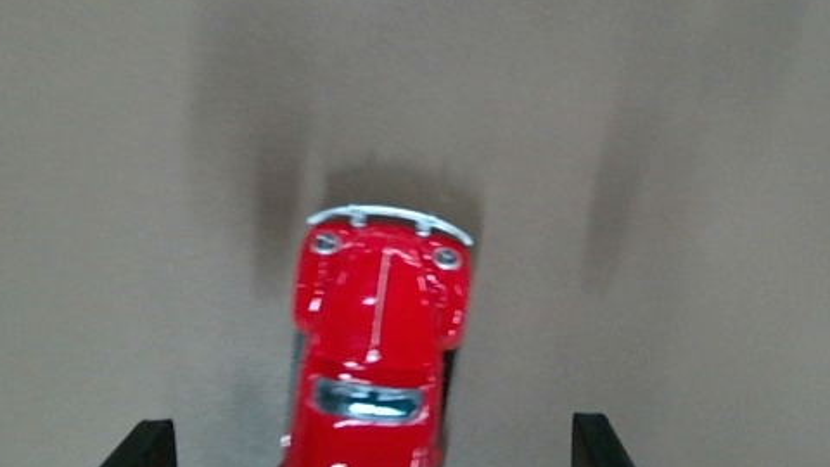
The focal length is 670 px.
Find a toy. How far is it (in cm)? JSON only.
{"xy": [383, 281], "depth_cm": 16.8}
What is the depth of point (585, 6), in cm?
17.7
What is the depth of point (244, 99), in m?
0.18
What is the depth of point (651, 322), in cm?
19.5
